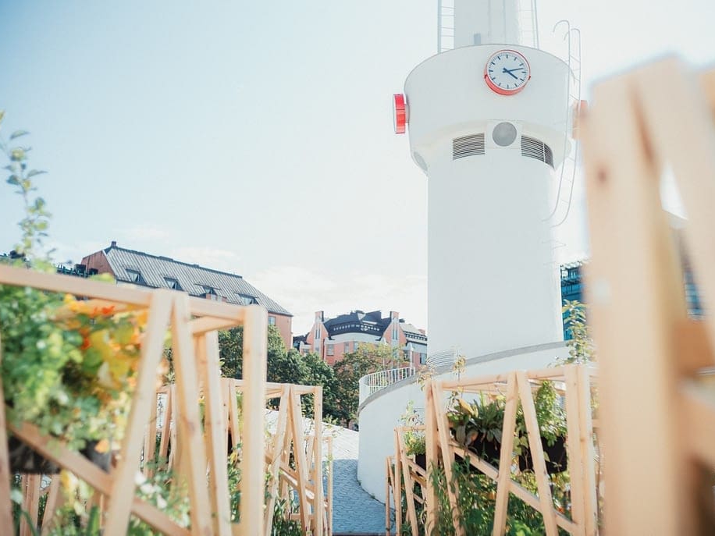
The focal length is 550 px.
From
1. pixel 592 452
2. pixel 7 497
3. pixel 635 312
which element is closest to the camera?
pixel 635 312

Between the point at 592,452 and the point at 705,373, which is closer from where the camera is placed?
the point at 705,373

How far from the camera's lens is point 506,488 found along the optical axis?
3.86m

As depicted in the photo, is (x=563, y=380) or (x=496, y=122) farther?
(x=496, y=122)

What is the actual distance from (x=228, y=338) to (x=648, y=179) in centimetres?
3201

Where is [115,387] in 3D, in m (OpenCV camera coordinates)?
(-0.77, 0.38, 1.78)

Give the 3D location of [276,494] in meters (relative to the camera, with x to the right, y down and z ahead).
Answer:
(-0.82, 2.31, 5.65)

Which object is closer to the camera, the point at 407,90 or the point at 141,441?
the point at 141,441

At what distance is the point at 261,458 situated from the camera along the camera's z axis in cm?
215

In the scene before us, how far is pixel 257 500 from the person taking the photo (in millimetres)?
2080

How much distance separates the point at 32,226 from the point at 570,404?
3362 mm

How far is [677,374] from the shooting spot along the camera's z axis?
722mm

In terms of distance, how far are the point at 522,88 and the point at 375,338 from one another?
124 feet

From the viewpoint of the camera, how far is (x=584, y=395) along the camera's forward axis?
12.5 ft

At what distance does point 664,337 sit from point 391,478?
10200 mm

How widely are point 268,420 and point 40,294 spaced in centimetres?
1042

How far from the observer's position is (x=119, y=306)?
6.15 feet

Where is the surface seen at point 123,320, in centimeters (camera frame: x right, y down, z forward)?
(-77, 17, 184)

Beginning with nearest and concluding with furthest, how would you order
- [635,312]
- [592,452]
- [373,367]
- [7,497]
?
[635,312] < [7,497] < [592,452] < [373,367]

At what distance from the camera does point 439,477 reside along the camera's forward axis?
4602mm

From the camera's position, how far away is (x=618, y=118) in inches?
32.3

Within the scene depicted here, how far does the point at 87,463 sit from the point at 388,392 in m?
14.1

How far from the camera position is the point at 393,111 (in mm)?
18600
